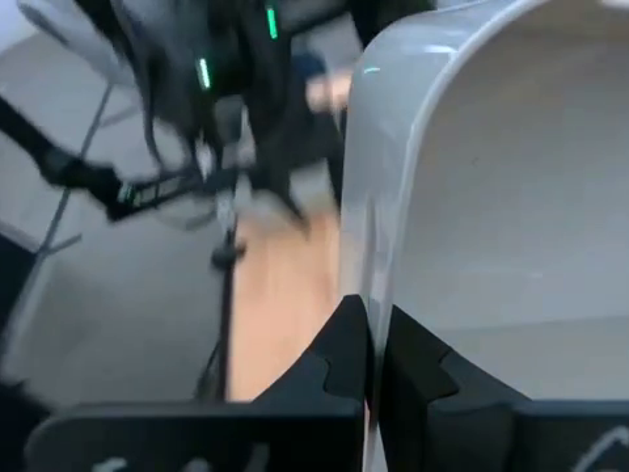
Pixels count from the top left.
Question: If I drew a straight line from the spot at (252, 274) to the spot at (9, 311), how long would it be?
A. 13.8 feet
B. 6.5 feet
C. 1.5 feet
D. 3.1 feet
Answer: B

Question: What distance is the spot at (1, 168) from the camera at?
A. 16.2 feet
B. 10.6 feet
Answer: B

Question: From the camera, how far is the spot at (252, 274)?
A. 7.0 feet
B. 3.1 feet
C. 2.1 feet
D. 4.6 feet
Answer: C

Question: Now determine: the spot at (38, 80) or the spot at (202, 251), which is farther from the camera?
A. the spot at (38, 80)
B. the spot at (202, 251)
Answer: A

Question: distance from camera to the spot at (9, 311)?
A. 9.9 feet
B. 6.7 feet
Answer: B

